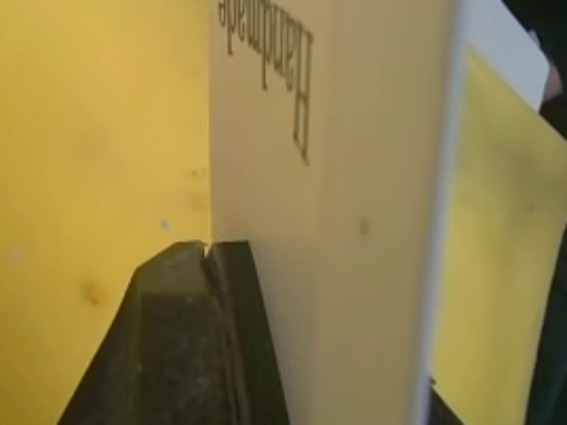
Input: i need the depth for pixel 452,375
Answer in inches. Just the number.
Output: 9.7
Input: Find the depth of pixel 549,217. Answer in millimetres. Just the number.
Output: 374
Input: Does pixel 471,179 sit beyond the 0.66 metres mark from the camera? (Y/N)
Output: N.
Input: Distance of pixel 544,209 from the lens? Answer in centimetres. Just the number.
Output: 37.5
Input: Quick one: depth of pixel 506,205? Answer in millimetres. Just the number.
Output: 345
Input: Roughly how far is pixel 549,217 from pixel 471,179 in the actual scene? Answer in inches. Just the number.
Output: 2.3
